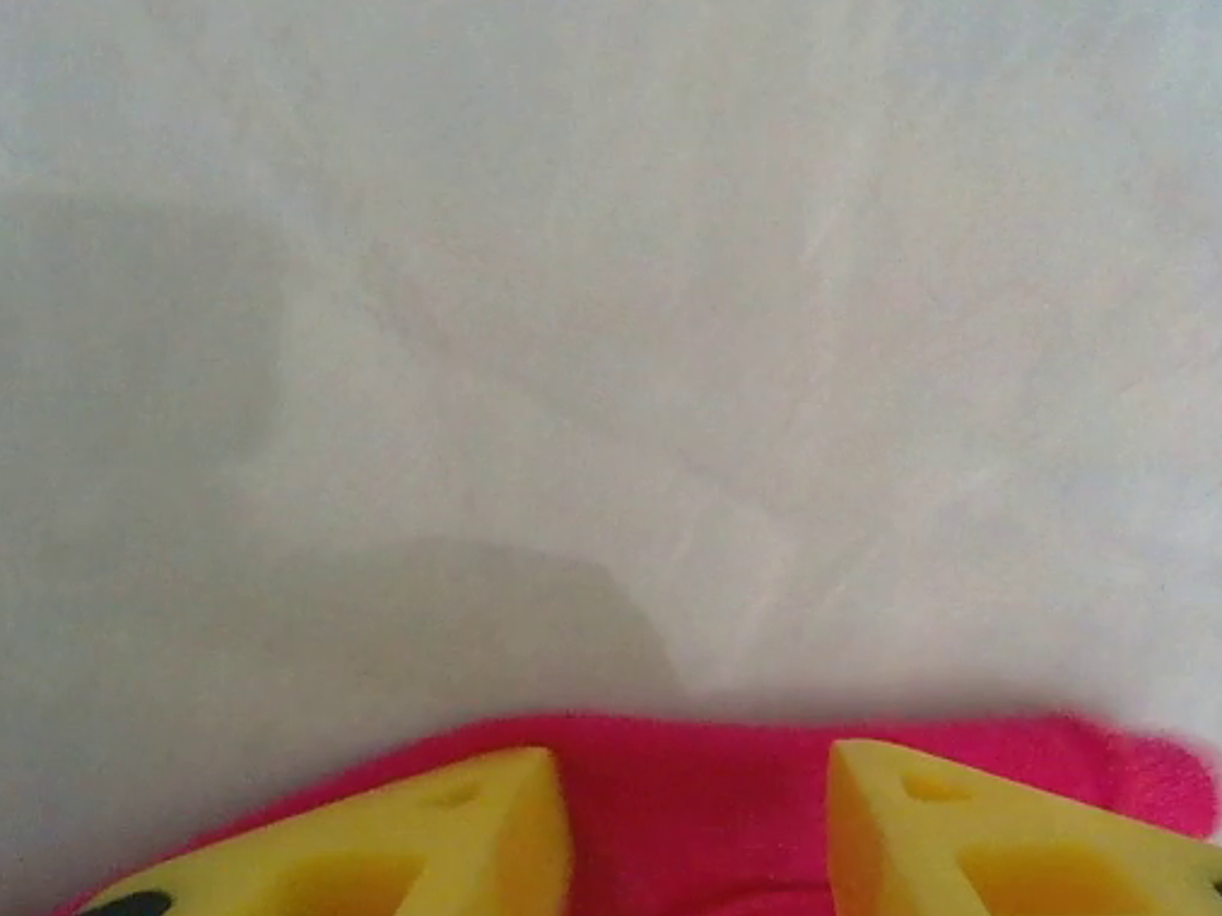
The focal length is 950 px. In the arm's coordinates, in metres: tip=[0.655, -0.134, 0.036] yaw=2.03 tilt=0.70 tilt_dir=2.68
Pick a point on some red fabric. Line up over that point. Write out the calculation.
Red fabric: pixel (700, 897)
Going straight down, the gripper lands at: (682, 788)
Gap right in the picture ≈ 0.003 m
Gap up in the picture ≈ -0.013 m
Picture right, in the arm's axes = (cos(yaw), sin(yaw)) = (cos(2.03), sin(2.03)) = (-0.443, 0.896)
Picture up, in the arm's axes = (-sin(yaw), cos(yaw)) = (-0.896, -0.443)
Move = gap right * picture right + gap up * picture up = 0.003 * (-0.443, 0.896) + (-0.013) * (-0.896, -0.443) = (0.010, 0.008) m
Target = tip + move = (0.655, -0.134) + (0.010, 0.008) = (0.665, -0.126) m
Length of the move = sqrt(0.010^2 + 0.008^2) = 0.013 m
Lined up already (within 0.02 m)? 0.013 < 0.02, so yes
